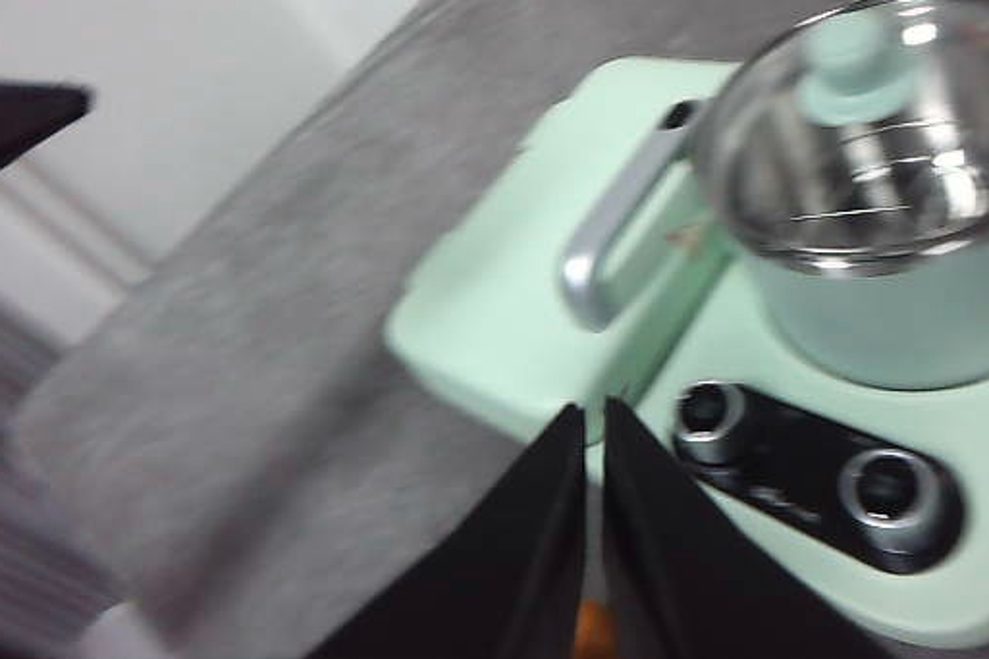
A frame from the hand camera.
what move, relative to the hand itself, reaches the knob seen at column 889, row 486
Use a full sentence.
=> The gripper-frame move from the fingertips to the knob seen at column 889, row 486 is 112 mm right, 140 mm down and 167 mm forward.
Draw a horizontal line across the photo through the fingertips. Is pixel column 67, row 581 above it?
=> No.
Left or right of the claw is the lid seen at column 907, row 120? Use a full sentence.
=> The lateral correction needed for the lid seen at column 907, row 120 is to the right.
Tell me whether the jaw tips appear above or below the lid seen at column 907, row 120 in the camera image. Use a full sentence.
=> The jaw tips appear below the lid seen at column 907, row 120 in the camera image.
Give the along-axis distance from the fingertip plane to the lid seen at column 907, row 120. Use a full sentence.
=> The lid seen at column 907, row 120 lies ahead of the gripper tips, along the gripper axis, by 229 mm.
